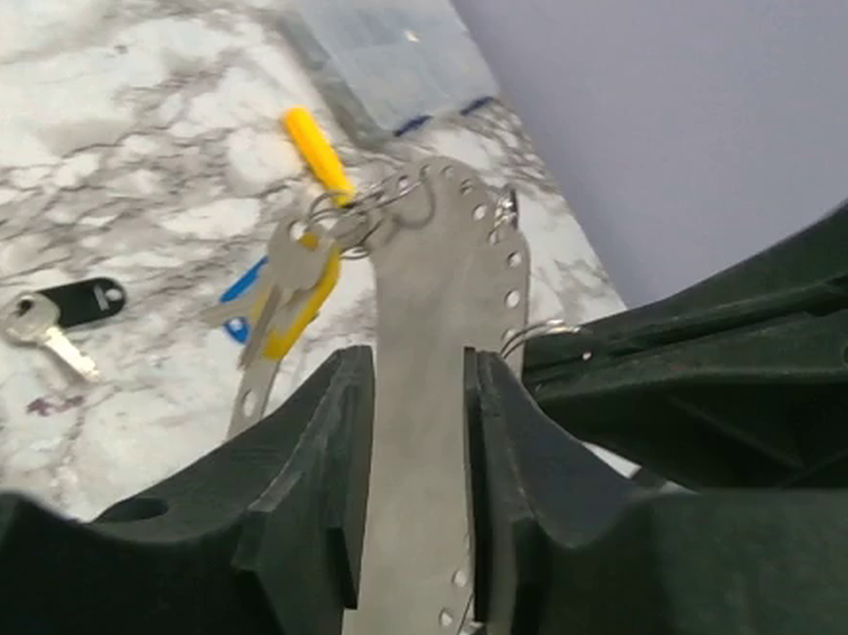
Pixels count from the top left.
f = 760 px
Prompt: After going 9 centimetres forward, am I still short of the small key at <31, 319>? Answer yes or no.
Response: yes

Prompt: From the wrist camera, does the small key at <31, 319> show up left or right of the gripper?
Response: left

